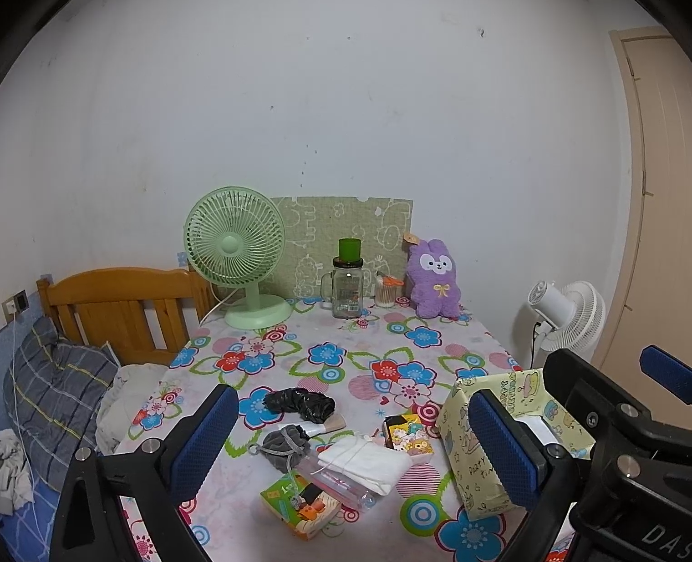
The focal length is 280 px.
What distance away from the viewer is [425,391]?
42.2cm

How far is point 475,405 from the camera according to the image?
9.4cm

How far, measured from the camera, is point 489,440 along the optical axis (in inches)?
3.06

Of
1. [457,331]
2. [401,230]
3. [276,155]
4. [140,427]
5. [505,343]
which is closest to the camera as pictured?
[140,427]

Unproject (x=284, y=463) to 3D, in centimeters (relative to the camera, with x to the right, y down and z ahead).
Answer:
(-7.3, 20.8, 26.9)

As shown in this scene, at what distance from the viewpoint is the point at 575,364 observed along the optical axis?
7.2cm

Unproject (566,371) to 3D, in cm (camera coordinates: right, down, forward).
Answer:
(8.0, 3.1, 7.4)

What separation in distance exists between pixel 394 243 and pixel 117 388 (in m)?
0.887

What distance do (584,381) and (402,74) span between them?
0.823 meters

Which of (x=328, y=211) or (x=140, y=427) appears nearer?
(x=140, y=427)

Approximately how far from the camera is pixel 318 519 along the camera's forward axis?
202 mm

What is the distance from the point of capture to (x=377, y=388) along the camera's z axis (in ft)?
1.420

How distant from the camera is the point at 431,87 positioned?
627 millimetres

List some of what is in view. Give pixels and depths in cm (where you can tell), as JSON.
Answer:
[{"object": "green desk fan", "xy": [236, 258], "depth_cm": 52.1}, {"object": "clear pencil pouch", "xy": [336, 481]}, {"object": "bed", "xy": [129, 298], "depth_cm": 71.5}, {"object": "purple plush rabbit", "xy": [434, 281], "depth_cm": 67.8}, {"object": "yellow birthday-paper box", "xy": [481, 458]}, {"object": "small carton", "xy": [299, 503], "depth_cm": 21.6}]

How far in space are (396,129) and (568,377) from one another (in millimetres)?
745

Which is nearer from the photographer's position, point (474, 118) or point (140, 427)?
point (140, 427)

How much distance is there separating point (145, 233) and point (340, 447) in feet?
2.671

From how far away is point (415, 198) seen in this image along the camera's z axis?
0.733 metres
